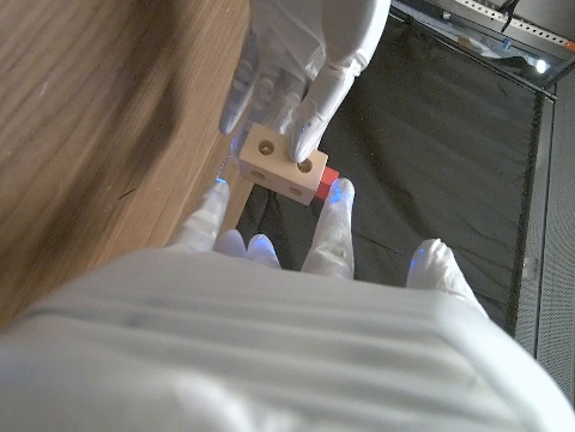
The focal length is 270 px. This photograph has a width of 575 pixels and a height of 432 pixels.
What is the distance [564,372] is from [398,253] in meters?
1.02

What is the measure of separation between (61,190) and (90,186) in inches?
0.90

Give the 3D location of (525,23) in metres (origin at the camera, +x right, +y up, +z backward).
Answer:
(1.501, 1.117, -1.639)

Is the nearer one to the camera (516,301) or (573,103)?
(516,301)

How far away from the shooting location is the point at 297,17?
0.20 meters

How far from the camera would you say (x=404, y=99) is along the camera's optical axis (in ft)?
2.92

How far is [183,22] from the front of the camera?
10.10 inches

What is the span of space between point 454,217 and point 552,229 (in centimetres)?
104.2

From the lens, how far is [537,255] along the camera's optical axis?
1.32 m

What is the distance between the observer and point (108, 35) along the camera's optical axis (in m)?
0.19

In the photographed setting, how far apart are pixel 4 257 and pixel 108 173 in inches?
3.33

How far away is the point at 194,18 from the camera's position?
270 millimetres

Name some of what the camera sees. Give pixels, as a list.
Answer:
- red-headed screw [326, 181]

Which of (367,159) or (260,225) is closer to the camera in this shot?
(260,225)

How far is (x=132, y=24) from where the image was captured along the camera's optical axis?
20.5cm

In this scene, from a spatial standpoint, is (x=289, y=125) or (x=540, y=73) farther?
(x=540, y=73)

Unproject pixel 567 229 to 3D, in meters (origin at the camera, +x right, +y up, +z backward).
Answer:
(1.413, -0.065, -1.271)

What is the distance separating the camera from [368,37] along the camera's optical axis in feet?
0.56
